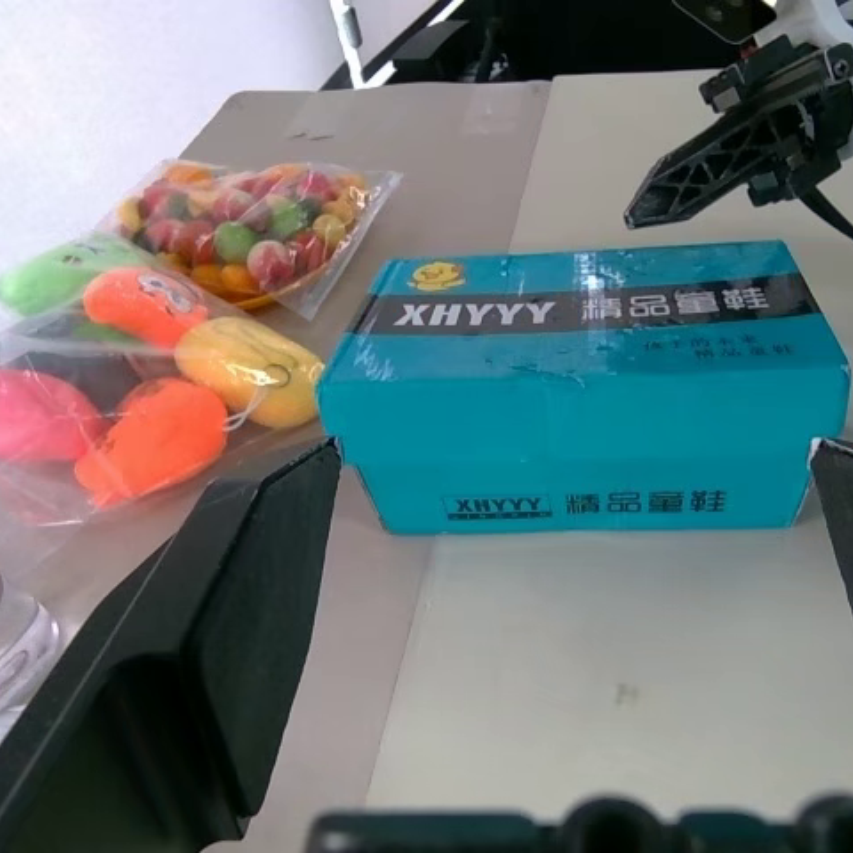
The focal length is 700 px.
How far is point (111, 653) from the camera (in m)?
0.059
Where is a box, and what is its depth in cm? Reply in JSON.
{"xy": [583, 382], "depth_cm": 27.2}
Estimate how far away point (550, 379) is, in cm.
27.3
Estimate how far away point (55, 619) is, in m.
0.349
